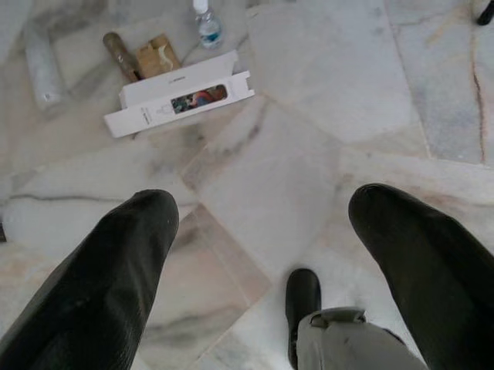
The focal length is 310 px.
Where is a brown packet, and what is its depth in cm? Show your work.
Position in the image: (157, 55)
Edges: (138, 66), (173, 49)
Span in pixels = √((173 - 138)² + (66 - 49)²) = 39 px
Actual span ≈ 9.3 cm
Distance = focal length × actual span / span in pixels = 310 × 9.3 / 39 = 73.9 cm
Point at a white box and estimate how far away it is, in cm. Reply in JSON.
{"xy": [178, 102], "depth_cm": 70.9}
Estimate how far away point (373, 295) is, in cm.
62.4
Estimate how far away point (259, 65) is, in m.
0.725
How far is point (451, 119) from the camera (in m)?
0.662
